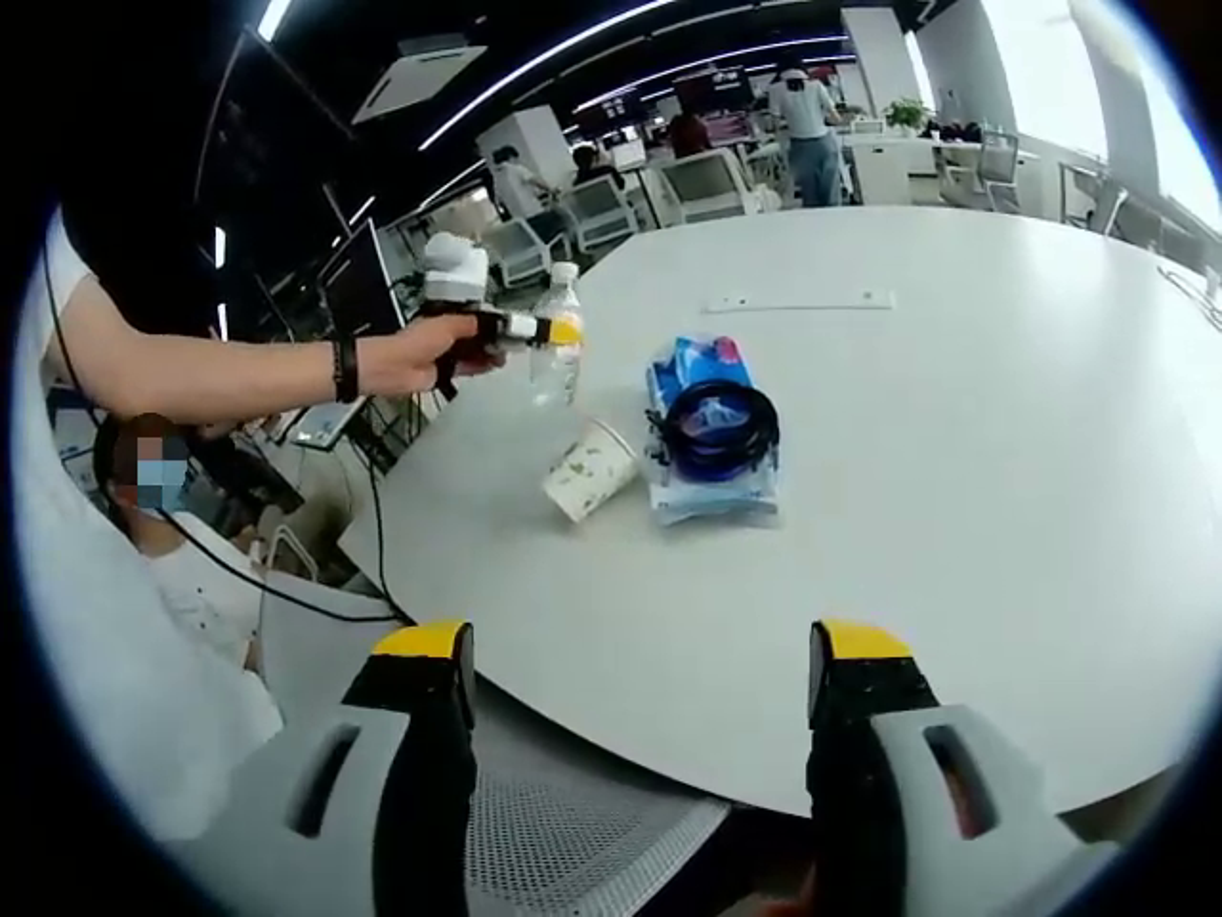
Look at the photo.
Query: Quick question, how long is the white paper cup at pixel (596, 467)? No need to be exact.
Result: approx. 81 millimeters
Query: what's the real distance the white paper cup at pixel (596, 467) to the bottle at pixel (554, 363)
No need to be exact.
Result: approx. 147 millimeters
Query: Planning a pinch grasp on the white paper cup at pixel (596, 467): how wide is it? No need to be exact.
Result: approx. 55 millimeters
